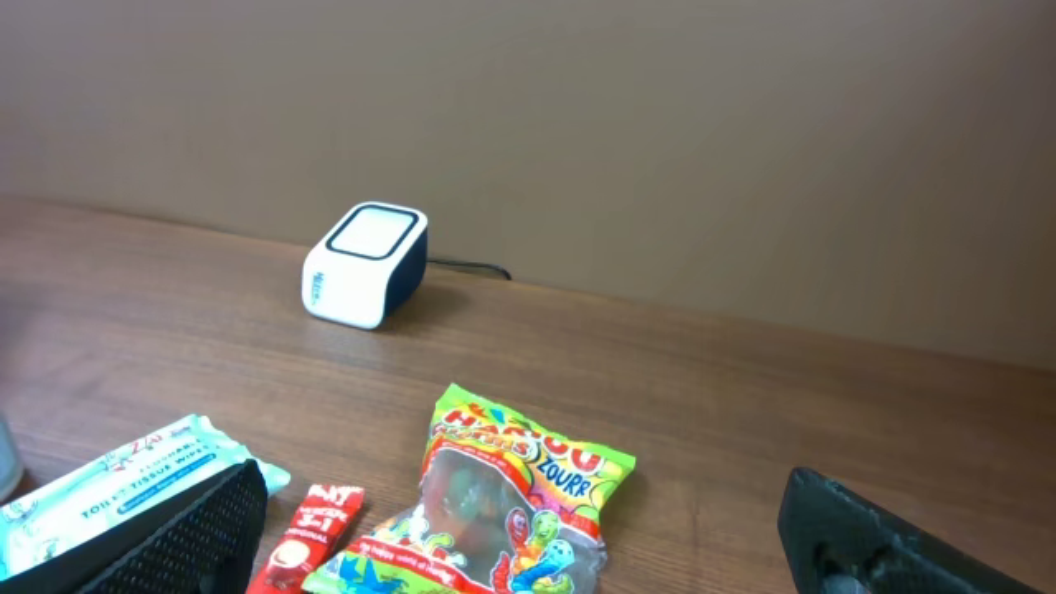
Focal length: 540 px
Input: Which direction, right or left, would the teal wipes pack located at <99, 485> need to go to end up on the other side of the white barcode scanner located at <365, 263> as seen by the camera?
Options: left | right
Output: right
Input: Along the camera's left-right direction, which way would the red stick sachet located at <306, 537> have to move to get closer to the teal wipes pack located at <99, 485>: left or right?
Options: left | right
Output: left
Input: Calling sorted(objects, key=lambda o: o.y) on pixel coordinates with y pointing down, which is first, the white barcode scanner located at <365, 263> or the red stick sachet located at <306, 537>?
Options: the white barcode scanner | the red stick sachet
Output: the white barcode scanner
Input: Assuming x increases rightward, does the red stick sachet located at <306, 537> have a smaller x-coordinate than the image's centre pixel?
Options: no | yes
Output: yes
